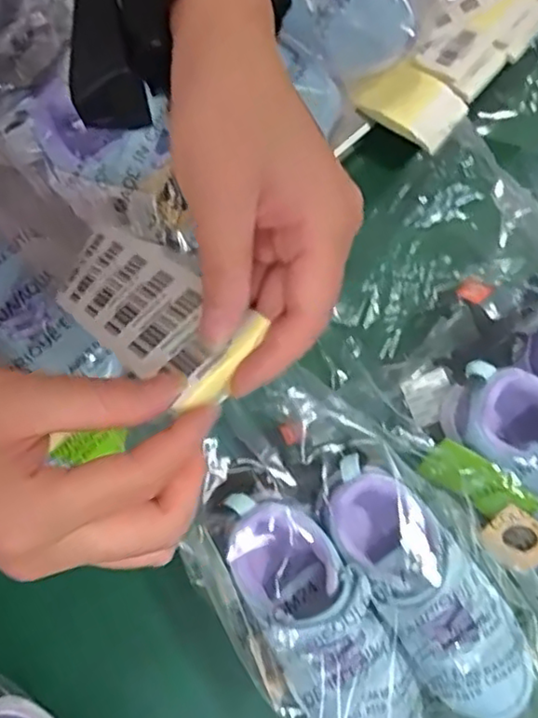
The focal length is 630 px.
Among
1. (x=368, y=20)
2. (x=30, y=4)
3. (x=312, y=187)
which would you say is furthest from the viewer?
(x=368, y=20)

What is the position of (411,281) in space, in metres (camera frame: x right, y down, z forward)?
(0.097, -0.051, 0.432)

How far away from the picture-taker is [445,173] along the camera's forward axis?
415mm

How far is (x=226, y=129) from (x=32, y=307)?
0.230 m

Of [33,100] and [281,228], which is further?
[33,100]

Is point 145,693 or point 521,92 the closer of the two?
point 145,693

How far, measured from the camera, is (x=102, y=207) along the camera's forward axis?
1.535 ft

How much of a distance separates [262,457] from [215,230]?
0.180 m

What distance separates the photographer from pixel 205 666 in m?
0.429

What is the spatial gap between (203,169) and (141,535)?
14.0 centimetres

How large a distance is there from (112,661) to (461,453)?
0.285 metres

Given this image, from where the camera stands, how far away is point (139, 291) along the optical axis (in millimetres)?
300

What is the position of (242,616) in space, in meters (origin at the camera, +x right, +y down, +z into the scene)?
(-0.018, 0.170, 0.406)

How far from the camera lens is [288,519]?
39.0 cm

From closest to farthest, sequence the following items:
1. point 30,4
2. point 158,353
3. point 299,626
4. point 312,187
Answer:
point 312,187, point 158,353, point 299,626, point 30,4

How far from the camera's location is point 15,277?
1.365 feet

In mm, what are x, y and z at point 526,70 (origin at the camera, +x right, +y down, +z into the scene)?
(204, -228, 516)

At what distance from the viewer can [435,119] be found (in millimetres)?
517

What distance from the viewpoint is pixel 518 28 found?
20.05 inches

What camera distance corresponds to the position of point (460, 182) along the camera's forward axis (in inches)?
16.17

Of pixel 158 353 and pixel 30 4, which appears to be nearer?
pixel 158 353

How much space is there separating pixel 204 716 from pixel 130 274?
31.0 cm

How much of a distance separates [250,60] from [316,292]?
0.297 feet
